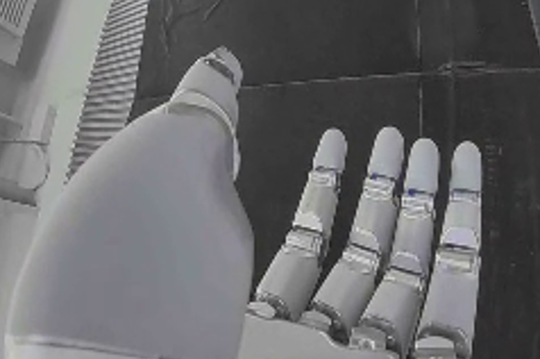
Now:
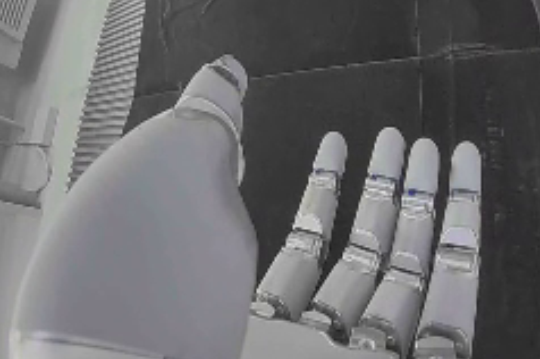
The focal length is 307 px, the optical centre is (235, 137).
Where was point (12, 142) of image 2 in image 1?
[10, 138]
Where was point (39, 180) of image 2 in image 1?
[37, 178]
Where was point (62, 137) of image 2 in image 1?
[60, 136]
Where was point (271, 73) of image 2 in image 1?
[272, 83]
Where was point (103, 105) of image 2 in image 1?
[102, 106]
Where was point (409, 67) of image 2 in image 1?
[410, 80]
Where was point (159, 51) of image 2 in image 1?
[161, 54]
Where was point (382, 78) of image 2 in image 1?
[383, 92]
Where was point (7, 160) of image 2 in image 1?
[5, 156]
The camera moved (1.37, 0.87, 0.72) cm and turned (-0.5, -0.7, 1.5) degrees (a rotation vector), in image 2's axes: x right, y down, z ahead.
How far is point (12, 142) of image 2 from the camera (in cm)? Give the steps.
In image 1: (10, 138)
Lens distortion: too large to triangulate
Estimated depth: about 209.6 cm
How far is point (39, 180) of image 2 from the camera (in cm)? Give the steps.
In image 1: (37, 178)
Lens distortion: too large to triangulate
Estimated depth: about 175.6 cm
